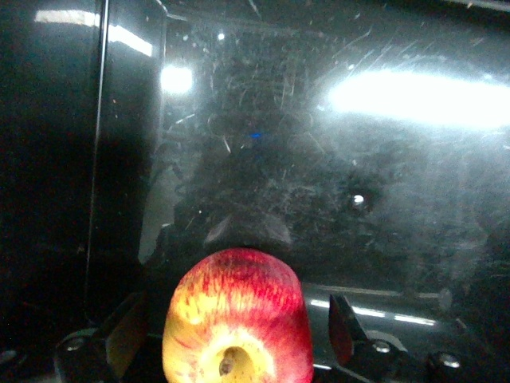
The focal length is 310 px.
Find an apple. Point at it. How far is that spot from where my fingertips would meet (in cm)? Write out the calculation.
Where the fingertips would meet: pixel (238, 311), depth ≈ 16.4 cm
Apple: pixel (237, 326), depth ≈ 11.6 cm
Forward = object depth - fingertip depth = 11.6 - 16.4 = -4.8 cm
Right of the fingertips ≈ 0.3 cm
Down from the fingertips ≈ -1.2 cm
Distance = sqrt(forward^2 + right^2 + down^2) = sqrt((-4.8)^2 + 0.3^2 + (-1.2)^2) = 5.0 cm
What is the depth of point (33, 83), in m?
0.12
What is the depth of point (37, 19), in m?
0.12
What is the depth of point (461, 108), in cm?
15.9
